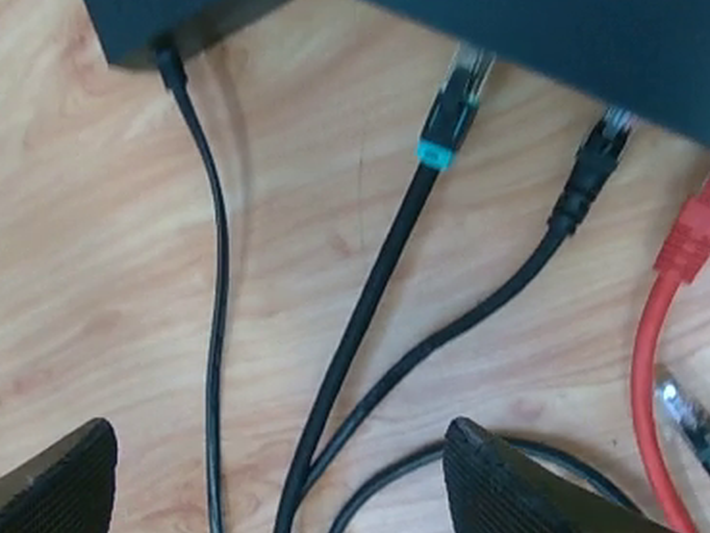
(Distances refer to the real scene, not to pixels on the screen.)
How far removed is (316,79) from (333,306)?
77 mm

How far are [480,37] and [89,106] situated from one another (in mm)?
158

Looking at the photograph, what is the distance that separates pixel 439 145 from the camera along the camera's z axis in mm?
227

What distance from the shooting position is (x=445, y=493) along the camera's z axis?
263 mm

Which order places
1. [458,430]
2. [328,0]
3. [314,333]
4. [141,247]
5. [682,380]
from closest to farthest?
[458,430], [682,380], [328,0], [314,333], [141,247]

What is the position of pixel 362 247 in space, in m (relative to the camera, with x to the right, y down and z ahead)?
(0.002, -0.006, 0.259)

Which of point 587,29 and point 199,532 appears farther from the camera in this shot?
point 199,532

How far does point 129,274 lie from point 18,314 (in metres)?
0.07

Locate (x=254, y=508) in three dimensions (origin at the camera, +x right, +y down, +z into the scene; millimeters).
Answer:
(-40, 98, 293)

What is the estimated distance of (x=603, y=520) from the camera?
9.3 cm

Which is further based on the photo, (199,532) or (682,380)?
(199,532)

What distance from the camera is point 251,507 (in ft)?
0.96

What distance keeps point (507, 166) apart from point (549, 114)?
0.063 ft

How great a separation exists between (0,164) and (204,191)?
10.2cm

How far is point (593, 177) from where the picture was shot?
0.710 ft

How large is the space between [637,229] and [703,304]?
0.094ft

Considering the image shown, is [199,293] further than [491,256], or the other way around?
[199,293]

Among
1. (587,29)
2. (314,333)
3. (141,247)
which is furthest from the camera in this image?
(141,247)

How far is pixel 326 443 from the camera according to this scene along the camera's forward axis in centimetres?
27.5

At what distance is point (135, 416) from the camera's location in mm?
307

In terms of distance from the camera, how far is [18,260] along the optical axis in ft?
1.04

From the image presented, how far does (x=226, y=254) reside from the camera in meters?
0.27

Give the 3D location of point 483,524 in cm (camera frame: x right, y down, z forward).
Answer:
(2.1, 4.2, 12.1)
